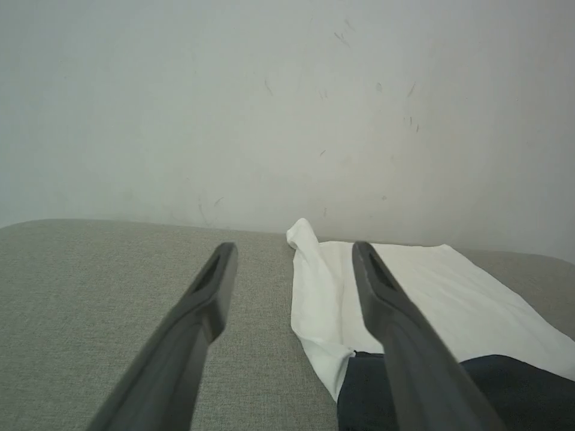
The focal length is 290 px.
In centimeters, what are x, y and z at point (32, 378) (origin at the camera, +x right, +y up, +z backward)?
(-20.1, -12.9, -23.7)

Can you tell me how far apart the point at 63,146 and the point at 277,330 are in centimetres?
52.2

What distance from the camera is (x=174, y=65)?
1.603ft

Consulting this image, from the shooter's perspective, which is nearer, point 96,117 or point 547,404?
point 547,404

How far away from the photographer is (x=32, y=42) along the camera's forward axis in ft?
1.512

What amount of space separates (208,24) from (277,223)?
38.0 cm

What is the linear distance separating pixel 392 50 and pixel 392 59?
0.014 metres

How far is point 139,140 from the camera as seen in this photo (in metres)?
0.544

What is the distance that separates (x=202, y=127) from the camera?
53.8 cm

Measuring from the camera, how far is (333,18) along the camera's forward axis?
46.3 centimetres

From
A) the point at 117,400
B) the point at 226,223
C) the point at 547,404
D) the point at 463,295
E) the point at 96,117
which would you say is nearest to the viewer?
the point at 117,400

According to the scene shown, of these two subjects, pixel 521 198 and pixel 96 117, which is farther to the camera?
pixel 521 198

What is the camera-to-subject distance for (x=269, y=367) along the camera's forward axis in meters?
0.261

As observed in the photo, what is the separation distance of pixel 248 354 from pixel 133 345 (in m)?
0.102

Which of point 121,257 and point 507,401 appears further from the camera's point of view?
point 121,257

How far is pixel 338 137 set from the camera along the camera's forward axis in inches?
22.05

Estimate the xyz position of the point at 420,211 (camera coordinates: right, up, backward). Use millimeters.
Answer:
(300, 10, -650)

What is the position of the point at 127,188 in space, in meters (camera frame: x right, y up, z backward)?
(-0.308, 0.053, -0.585)

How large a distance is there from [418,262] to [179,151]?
1.502ft

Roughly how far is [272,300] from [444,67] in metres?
0.503

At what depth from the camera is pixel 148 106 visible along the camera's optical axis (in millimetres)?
517

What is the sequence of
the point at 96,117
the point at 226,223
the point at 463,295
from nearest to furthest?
the point at 463,295
the point at 96,117
the point at 226,223

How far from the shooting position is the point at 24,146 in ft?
1.765
